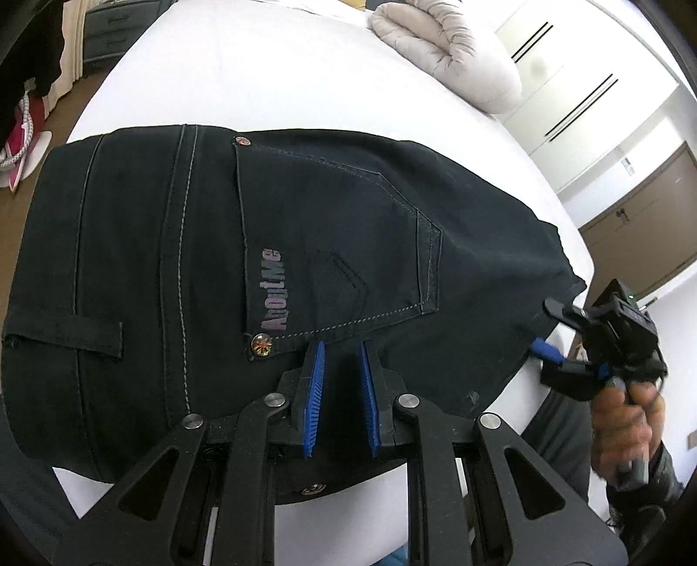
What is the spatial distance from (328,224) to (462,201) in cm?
15.9

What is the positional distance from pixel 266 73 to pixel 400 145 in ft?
0.851

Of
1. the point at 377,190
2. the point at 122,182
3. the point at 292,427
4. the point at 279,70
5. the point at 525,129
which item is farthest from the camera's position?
the point at 525,129

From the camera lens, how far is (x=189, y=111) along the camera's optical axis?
0.661ft

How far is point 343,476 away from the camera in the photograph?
10.4cm

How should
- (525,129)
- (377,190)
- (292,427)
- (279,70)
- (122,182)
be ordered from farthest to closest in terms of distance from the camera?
(525,129)
(279,70)
(377,190)
(122,182)
(292,427)

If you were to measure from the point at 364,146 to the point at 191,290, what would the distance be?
0.175 metres

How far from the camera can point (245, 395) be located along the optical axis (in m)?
0.103

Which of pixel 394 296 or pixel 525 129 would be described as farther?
pixel 525 129

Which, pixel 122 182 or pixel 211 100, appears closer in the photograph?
pixel 122 182

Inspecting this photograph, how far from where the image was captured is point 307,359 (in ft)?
0.351

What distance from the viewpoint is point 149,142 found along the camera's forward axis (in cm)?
12.0

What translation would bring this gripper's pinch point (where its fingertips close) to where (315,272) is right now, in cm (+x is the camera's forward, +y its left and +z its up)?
(0.8, 1.3, 4.0)

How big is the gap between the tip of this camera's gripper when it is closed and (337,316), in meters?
0.018

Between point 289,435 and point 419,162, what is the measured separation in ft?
0.764

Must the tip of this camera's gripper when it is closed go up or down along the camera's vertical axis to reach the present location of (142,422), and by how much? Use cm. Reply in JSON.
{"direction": "down", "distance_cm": 2.4}

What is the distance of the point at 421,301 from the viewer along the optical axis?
165mm

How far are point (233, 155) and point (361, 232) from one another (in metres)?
0.094

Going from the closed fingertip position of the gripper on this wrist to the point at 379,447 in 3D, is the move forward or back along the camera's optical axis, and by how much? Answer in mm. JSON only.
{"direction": "back", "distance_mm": 65}

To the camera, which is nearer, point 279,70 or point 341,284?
point 341,284

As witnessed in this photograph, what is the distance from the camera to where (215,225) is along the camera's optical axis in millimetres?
122

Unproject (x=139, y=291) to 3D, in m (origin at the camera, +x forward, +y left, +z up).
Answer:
(0.096, 0.091, -0.004)

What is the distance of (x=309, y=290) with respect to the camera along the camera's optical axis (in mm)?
134

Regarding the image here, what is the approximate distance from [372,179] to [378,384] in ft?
0.478

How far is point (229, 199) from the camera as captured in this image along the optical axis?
0.430ft

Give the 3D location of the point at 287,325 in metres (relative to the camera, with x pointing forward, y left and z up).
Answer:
(0.123, 0.025, -0.020)

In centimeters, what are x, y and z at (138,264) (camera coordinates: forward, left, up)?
(9.9, 9.5, 0.9)
